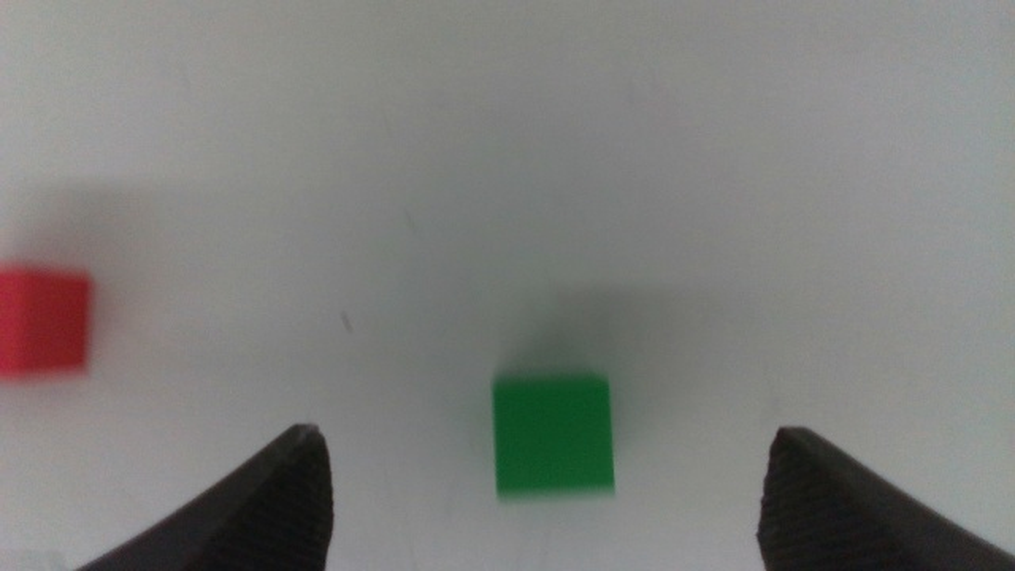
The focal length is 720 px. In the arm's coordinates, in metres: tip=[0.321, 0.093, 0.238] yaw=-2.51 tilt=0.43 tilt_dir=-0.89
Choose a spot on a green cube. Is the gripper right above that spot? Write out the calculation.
Green cube: at (552, 432)
Spot straight below the gripper: (535, 392)
Error right in the image ≈ 0.007 m
Error up in the image ≈ -0.015 m
Image right, in the arm's axes = (cos(yaw), sin(yaw)) = (cos(-2.51), sin(-2.51)) = (-0.807, -0.590)
Image up, in the arm's axes = (-sin(yaw), cos(yaw)) = (0.590, -0.807)
Move = error right × image right + error up × image up = 0.007 × (-0.807, -0.590) + (-0.015) × (0.590, -0.807) = (-0.014, 0.008) m
New position = tip + move = (0.321, 0.093) + (-0.014, 0.008) = (0.307, 0.101) m
Distance to move = √((-0.014)² + 0.008²) = 0.016 m
Lined up (within 0.02 m)? 0.016 < 0.02, so yes
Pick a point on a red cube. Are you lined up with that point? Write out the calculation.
Red cube: at (45, 322)
Spot straight below the gripper: (535, 392)
Error right in the image ≈ -0.208 m
Error up in the image ≈ 0.029 m
Image right, in the arm's axes = (cos(yaw), sin(yaw)) = (cos(-2.51), sin(-2.51)) = (-0.807, -0.590)
Image up, in the arm's axes = (-sin(yaw), cos(yaw)) = (0.590, -0.807)
Move = error right × image right + error up × image up = -0.208 × (-0.807, -0.590) + 0.029 × (0.590, -0.807) = (0.185, 0.099) m
New position = tip + move = (0.321, 0.093) + (0.185, 0.099) = (0.506, 0.192) m
Distance to move = √(0.185² + 0.099²) = 0.210 m
Lined up (within 0.02 m)? 0.210 ≥ 0.02, so no
